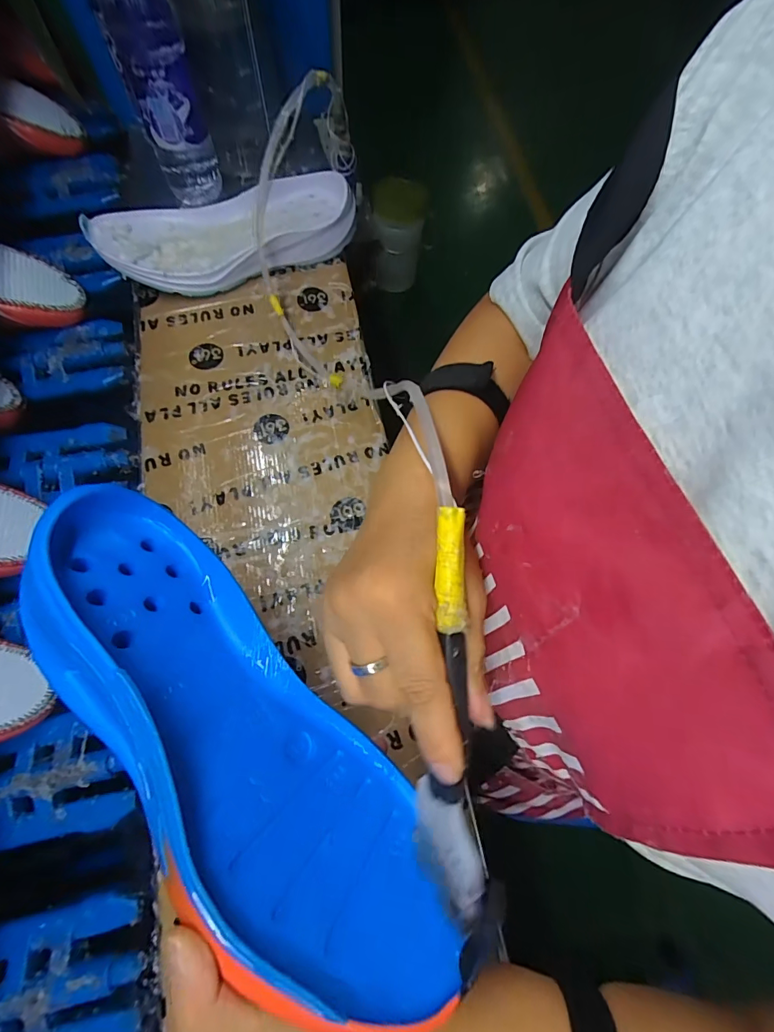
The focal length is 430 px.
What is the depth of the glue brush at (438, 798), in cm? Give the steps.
Edges: (440, 506), (466, 931)
Actual size across the view ≈ 17.3 cm
Apparent size = √((466 - 440)² + (931 - 506)²) = 426 px
Depth = focal length × actual size / apparent size = 430 × 17.3 / 426 = 17.5 cm
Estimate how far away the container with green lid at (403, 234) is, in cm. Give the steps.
Edges: (400, 177), (396, 293)
Actual size across the view ≈ 17.7 cm
Apparent size = √((400 - 396)² + (293 - 177)²) = 116 px
Depth = focal length × actual size / apparent size = 430 × 17.7 / 116 = 65.6 cm
